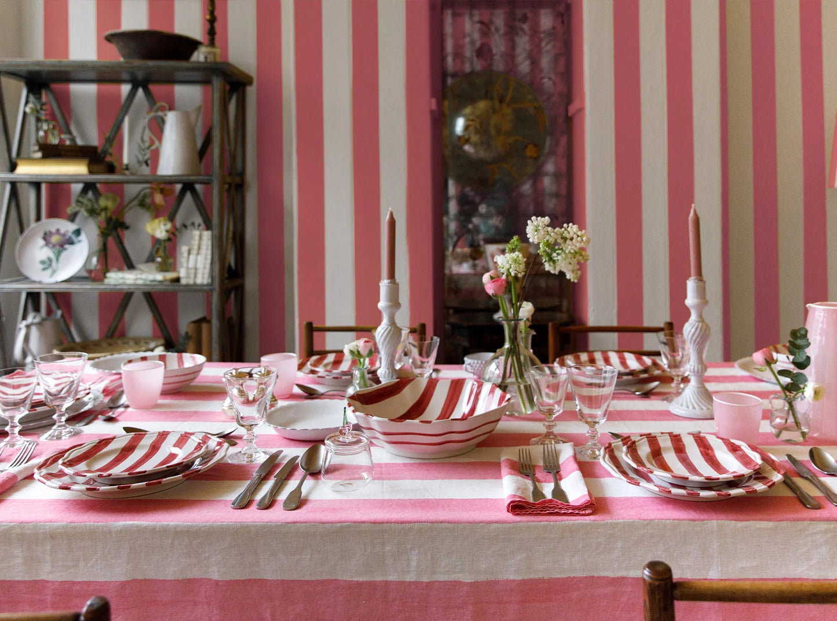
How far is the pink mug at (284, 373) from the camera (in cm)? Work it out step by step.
Edge pixels: (279, 353), (279, 399)
Actual size parallel to the image plane ≈ 10.7 cm
Size in the image = 399 - 353 = 46 px
Focal length ≈ 710 px
Depth = focal length × actual size / size in the image = 710 × 10.7 / 46 = 165.2 cm
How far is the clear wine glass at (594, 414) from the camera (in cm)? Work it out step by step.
Edge pixels: (592, 364), (592, 459)
Actual size parallel to the image plane ≈ 16.0 cm
Size in the image = 459 - 364 = 95 px
Depth = focal length × actual size / size in the image = 710 × 16.0 / 95 = 119.6 cm
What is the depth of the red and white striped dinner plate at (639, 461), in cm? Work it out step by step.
Edge pixels: (603, 466), (783, 466)
Actual size parallel to the image plane ≈ 26.0 cm
Size in the image = 783 - 603 = 180 px
Depth = focal length × actual size / size in the image = 710 × 26.0 / 180 = 102.6 cm
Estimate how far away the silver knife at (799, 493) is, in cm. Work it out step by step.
Edge pixels: (783, 476), (819, 509)
Actual size parallel to the image plane ≈ 7.0 cm
Size in the image = √((819 - 783)² + (509 - 476)²) = 49 px
Depth = focal length × actual size / size in the image = 710 × 7.0 / 49 = 101.4 cm
